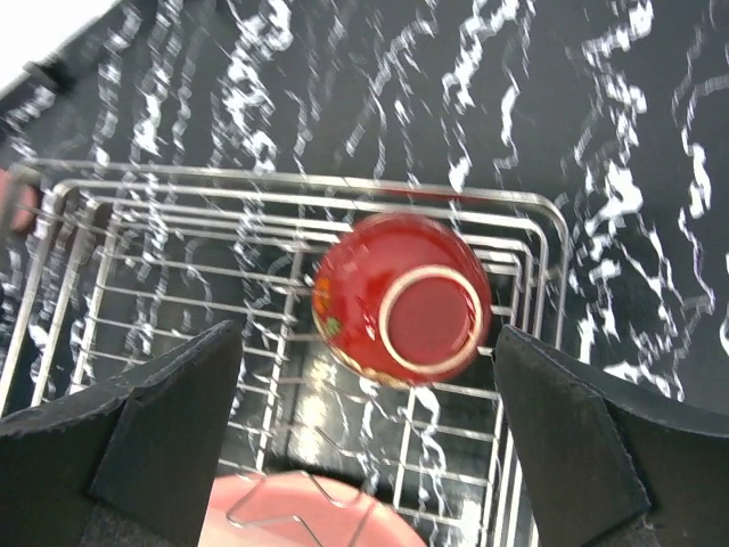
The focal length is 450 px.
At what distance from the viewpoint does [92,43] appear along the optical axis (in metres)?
0.495

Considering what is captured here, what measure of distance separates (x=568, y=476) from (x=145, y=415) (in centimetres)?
8.8

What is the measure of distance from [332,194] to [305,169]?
0.037 m

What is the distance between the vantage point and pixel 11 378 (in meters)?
0.442

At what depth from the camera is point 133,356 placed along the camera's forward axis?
1.358 ft

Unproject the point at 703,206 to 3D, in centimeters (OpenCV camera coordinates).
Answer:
(24.7, -5.3, 32.6)

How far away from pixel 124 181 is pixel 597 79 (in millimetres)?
449

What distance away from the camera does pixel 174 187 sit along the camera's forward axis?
43.5cm

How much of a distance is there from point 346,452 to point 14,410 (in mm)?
342

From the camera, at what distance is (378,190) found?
0.386m

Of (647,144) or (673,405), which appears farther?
(647,144)

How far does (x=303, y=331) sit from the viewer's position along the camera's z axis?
0.380 m

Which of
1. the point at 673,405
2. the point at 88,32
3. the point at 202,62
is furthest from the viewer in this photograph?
the point at 88,32

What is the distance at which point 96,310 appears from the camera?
432mm

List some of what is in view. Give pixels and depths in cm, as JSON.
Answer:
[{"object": "dish rack", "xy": [149, 188], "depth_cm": 44.2}, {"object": "glossy red bowl", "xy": [400, 299], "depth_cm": 24.0}]

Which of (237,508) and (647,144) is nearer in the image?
(237,508)

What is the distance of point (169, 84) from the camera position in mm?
460

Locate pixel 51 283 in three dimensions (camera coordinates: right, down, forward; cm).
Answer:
(-32.4, 0.5, 45.1)
